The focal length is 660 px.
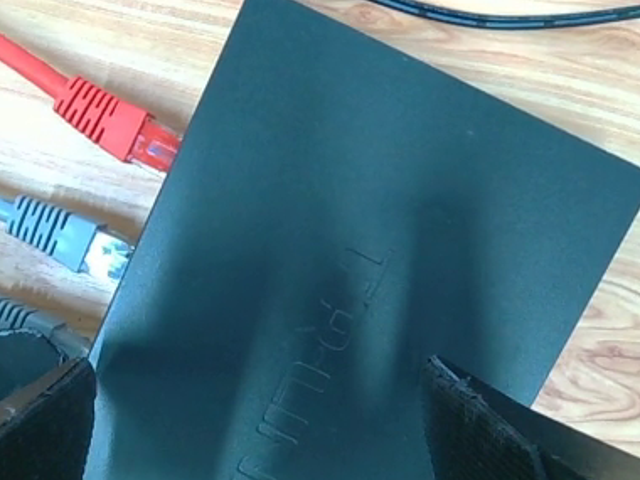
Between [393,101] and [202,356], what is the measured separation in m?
0.071

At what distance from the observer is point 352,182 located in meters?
0.147

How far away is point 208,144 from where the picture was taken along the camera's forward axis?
14.7cm

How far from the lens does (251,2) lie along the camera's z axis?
0.478 feet

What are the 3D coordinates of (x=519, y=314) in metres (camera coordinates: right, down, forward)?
(0.045, 0.017, 0.150)

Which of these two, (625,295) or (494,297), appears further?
(625,295)

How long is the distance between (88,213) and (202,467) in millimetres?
74

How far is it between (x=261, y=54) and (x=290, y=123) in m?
0.016

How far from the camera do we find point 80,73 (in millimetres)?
170

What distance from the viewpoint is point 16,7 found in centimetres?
16.9

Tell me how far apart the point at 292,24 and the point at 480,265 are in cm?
6.7

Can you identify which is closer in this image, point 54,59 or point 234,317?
point 234,317

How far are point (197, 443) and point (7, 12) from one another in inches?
4.80

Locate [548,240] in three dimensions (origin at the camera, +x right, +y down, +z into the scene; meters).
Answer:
(0.050, 0.000, 0.149)

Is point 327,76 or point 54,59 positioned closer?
point 327,76

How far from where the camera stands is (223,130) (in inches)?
5.78

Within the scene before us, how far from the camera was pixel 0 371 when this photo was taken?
0.141m

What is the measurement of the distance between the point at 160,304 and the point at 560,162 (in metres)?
0.094

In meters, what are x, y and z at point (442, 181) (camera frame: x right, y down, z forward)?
(0.027, -0.013, 0.148)

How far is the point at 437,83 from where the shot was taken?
0.147 metres

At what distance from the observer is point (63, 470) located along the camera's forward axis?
0.120 m
